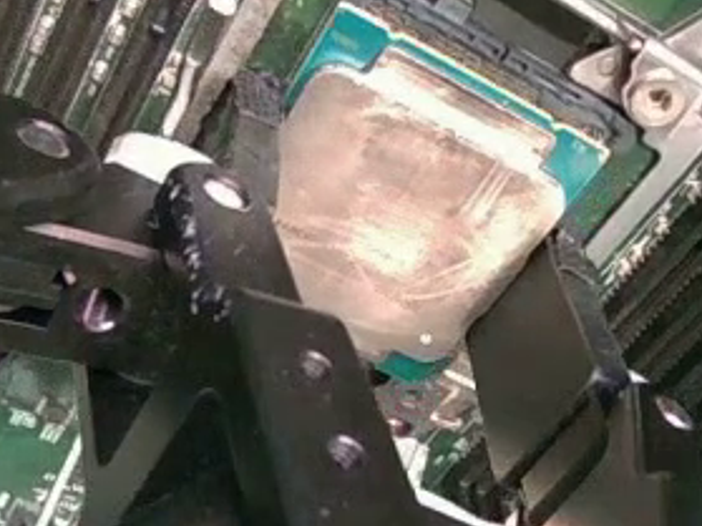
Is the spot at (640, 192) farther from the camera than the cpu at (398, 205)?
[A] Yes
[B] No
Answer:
[A]
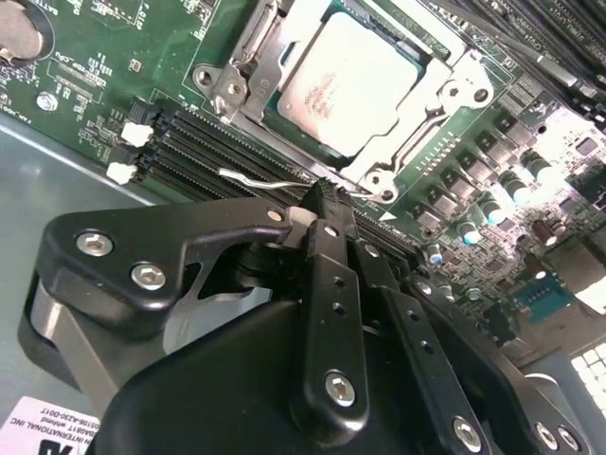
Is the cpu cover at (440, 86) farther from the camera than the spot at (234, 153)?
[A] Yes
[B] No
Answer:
[B]
